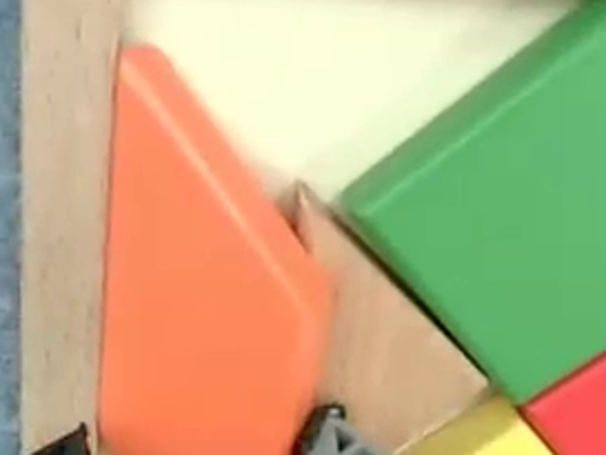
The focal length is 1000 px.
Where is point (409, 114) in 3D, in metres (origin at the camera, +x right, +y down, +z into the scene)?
(0.012, -0.013, 0.120)

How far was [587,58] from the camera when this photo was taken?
0.114 meters

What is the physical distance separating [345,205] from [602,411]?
0.139 feet

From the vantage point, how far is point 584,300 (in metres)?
0.124

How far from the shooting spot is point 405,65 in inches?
4.62

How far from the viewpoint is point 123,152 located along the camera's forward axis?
0.368ft

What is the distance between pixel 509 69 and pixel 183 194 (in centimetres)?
3.8

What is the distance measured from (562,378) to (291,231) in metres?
0.038

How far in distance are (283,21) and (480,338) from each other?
44 millimetres

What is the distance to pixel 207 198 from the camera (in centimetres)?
11.4

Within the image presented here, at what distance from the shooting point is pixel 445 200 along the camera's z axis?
11.7 centimetres

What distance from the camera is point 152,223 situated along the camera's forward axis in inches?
4.55

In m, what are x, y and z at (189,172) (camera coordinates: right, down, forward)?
(-0.013, -0.006, 0.113)

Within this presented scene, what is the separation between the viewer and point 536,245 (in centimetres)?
12.1

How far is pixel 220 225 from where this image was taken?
4.52 inches

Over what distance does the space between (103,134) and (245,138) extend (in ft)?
0.056

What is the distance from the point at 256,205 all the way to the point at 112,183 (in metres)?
0.017

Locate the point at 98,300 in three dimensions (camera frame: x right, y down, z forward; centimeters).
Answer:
(-2.5, 0.9, 12.0)
